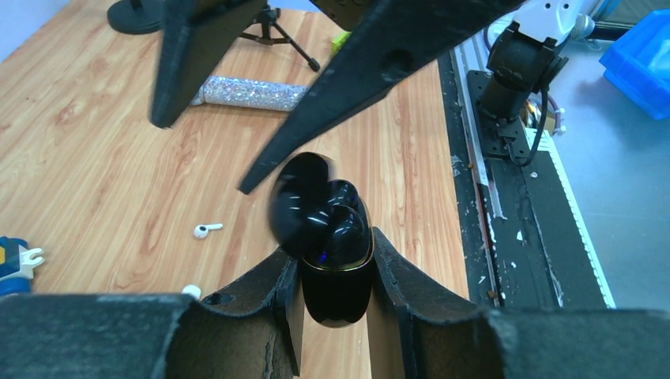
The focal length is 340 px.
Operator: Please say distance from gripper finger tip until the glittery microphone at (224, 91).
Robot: 0.407m
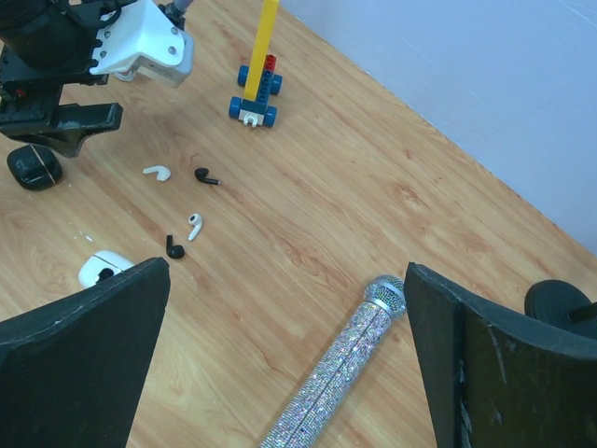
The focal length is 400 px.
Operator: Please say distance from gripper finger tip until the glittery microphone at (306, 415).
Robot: 0.265m
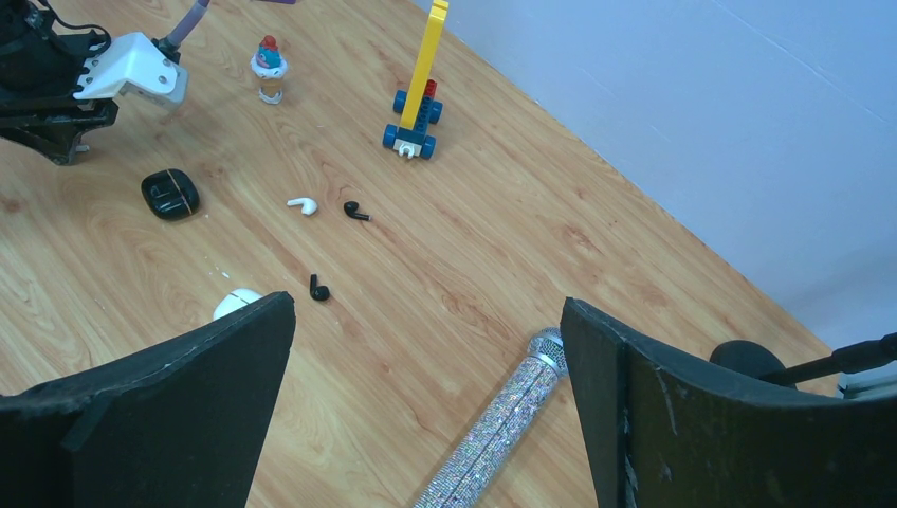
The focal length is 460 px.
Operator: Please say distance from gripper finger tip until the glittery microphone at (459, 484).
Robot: 0.274m
